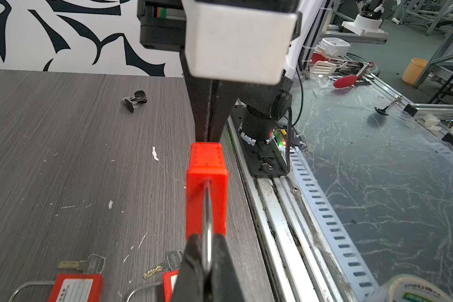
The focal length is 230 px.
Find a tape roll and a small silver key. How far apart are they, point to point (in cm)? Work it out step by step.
Tape roll: at (406, 295), depth: about 26.2 cm
Small silver key: at (93, 264), depth: about 27.1 cm
Difference across the image: about 36.8 cm
Depth difference = 27.1 - 26.2 = 0.9 cm
Distance = sqrt(difference across the image^2 + depth difference^2) = sqrt(36.8^2 + 0.9^2) = 36.8 cm
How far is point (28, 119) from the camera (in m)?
0.45
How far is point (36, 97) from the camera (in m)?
0.51
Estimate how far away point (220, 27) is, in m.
0.06
